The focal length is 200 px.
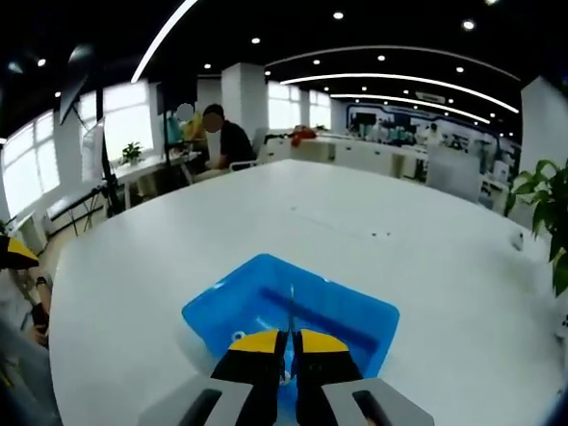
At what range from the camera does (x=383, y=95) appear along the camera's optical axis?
15.281 ft

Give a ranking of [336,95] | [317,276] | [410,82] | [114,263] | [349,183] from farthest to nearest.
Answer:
[336,95], [410,82], [349,183], [114,263], [317,276]

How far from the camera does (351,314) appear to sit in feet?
0.577

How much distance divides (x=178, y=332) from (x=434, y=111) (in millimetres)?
6319

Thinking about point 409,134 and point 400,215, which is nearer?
point 400,215

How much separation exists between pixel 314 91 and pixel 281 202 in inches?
244.99

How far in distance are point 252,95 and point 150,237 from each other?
13.045 feet

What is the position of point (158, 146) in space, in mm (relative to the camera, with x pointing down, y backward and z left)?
(-1476, -3589, 2665)

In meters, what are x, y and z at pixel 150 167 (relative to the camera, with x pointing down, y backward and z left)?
(-0.470, -1.648, 1.296)

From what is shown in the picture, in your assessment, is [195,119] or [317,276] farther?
[195,119]

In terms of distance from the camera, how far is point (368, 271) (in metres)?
0.273

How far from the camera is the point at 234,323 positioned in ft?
0.643

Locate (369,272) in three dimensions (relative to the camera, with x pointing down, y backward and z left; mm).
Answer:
(86, -271, -125)

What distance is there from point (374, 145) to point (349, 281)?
265.5cm

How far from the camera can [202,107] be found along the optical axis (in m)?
3.868

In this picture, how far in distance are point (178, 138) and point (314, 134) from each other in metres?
2.186

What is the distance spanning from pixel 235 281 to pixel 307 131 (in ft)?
10.318

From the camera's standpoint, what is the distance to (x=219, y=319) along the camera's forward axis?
188 millimetres

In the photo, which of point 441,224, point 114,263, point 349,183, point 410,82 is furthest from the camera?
point 410,82

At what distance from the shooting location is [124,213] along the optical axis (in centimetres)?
52.9

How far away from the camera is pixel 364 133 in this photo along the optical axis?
4.849m

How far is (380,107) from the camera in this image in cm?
494.3

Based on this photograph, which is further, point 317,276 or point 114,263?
point 114,263
